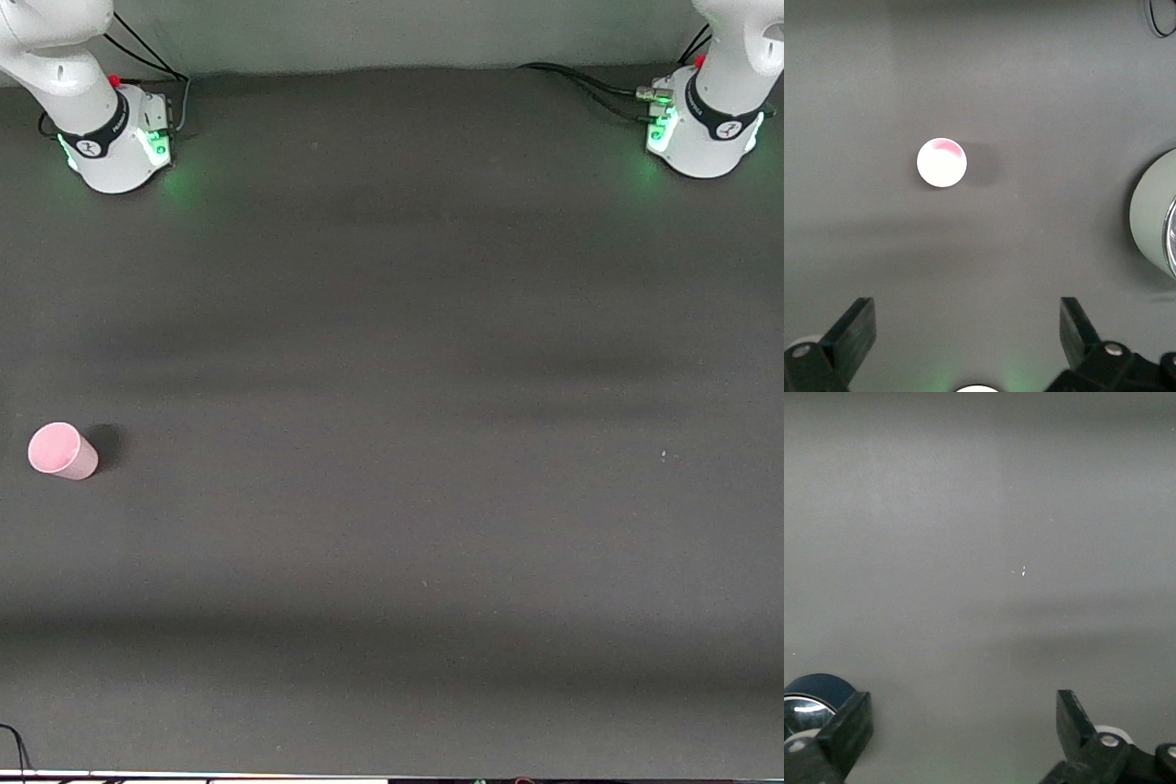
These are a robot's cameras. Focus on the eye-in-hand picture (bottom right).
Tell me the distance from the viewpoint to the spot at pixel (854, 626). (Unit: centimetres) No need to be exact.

58 centimetres.

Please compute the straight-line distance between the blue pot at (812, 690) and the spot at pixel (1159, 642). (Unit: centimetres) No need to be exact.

63 centimetres.

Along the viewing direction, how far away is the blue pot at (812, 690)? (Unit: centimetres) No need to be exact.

54 centimetres.

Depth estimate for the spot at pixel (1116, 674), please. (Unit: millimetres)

596 millimetres.

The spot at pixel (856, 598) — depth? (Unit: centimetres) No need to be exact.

57 centimetres.

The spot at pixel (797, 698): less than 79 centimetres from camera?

Yes.

